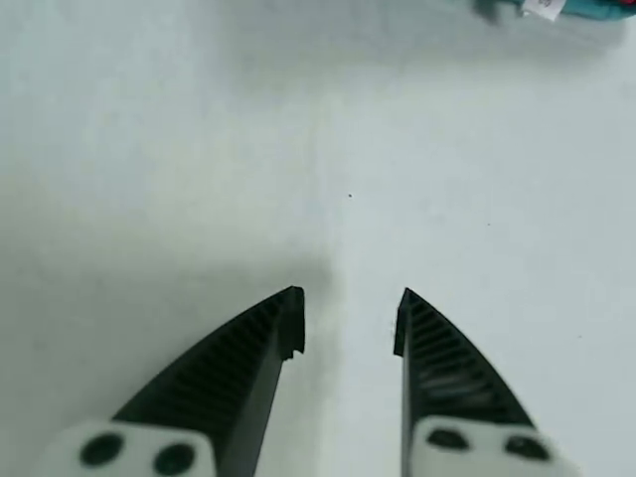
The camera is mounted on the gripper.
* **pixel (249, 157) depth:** 14 cm
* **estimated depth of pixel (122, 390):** 12 cm
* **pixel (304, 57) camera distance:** 15 cm
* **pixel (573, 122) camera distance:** 18 cm
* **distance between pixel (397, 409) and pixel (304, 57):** 12 cm
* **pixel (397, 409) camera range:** 15 cm
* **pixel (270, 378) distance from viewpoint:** 11 cm
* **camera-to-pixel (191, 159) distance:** 13 cm
